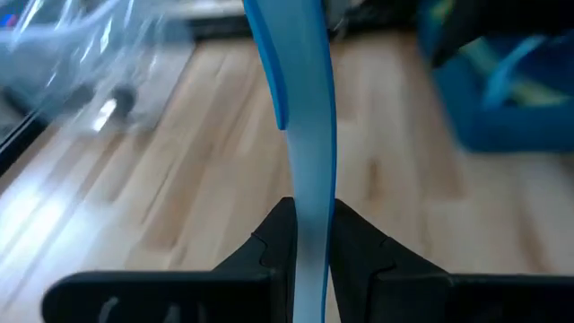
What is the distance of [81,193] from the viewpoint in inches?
13.09

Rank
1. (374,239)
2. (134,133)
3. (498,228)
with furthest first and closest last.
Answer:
(134,133)
(498,228)
(374,239)

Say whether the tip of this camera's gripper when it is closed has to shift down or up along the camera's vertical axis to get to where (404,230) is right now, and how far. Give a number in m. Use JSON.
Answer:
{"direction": "down", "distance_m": 0.039}

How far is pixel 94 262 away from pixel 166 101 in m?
0.232

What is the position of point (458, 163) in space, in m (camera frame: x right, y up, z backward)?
(0.170, 0.000, -0.289)

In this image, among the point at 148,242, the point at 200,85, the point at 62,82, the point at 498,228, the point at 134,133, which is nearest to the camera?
the point at 498,228

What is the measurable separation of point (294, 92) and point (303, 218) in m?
0.038

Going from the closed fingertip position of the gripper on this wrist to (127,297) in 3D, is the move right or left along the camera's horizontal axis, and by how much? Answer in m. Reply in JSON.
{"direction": "left", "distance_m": 0.030}

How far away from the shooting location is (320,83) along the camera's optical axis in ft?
0.234

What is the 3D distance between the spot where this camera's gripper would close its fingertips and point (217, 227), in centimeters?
19.4

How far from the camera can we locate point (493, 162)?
28.4 centimetres

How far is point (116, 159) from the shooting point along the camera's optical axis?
36.0 cm

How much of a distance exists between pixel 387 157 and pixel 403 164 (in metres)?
0.018

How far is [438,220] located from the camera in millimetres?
255

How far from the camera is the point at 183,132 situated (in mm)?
376

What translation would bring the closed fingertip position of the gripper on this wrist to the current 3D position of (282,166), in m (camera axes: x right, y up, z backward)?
(-0.017, 0.016, -0.208)

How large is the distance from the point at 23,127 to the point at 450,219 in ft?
1.780

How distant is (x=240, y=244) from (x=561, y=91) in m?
0.394

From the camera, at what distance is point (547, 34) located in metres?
0.148

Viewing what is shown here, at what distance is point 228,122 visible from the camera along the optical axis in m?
0.375

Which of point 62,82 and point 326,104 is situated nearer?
point 326,104

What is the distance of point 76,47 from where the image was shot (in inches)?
10.97

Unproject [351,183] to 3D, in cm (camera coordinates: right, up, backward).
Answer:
(6.2, -2.0, -29.2)

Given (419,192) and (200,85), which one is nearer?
(419,192)

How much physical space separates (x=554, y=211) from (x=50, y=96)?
0.528m

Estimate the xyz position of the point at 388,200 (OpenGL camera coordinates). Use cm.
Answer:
(9.4, -3.4, -27.4)
